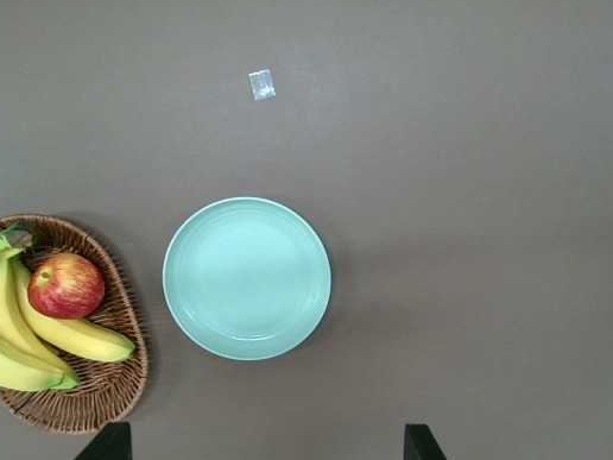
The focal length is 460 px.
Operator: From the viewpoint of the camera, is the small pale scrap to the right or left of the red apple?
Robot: Right
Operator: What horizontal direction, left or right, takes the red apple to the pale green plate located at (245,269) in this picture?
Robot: Right
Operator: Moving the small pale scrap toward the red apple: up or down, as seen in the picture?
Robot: Down
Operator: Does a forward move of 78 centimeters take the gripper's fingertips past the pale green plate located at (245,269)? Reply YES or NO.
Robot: YES
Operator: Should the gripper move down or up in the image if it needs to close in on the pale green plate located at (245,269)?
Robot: Up
